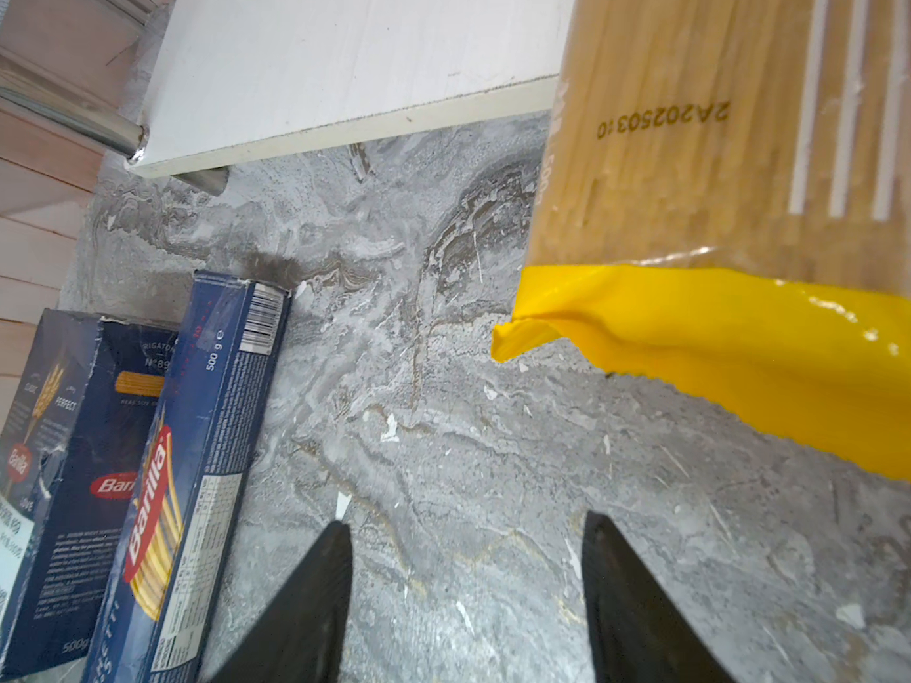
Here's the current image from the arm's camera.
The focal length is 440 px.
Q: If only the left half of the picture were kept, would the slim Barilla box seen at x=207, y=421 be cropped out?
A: No
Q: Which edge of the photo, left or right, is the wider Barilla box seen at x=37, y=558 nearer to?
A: Left
